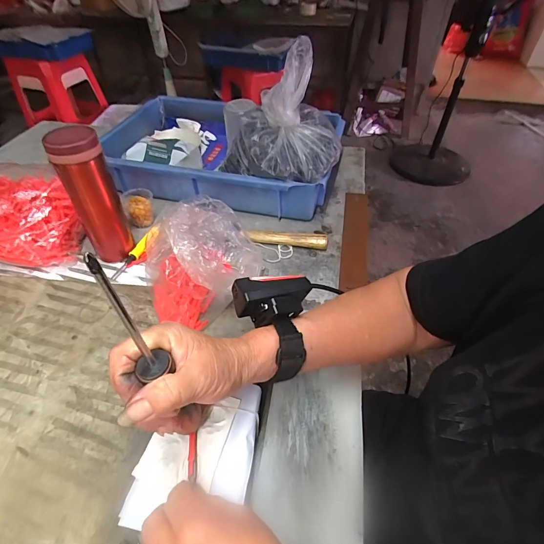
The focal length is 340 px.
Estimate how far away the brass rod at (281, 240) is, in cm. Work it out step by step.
Edges: (245, 233), (327, 242)
True size ≈ 12.9 cm
Apparent size = sqrt((327 - 245)^2 + (242 - 233)^2) = 82 px
Distance from the camera = focal length * true size / apparent size = 340 * 12.9 / 82 = 53.5 cm
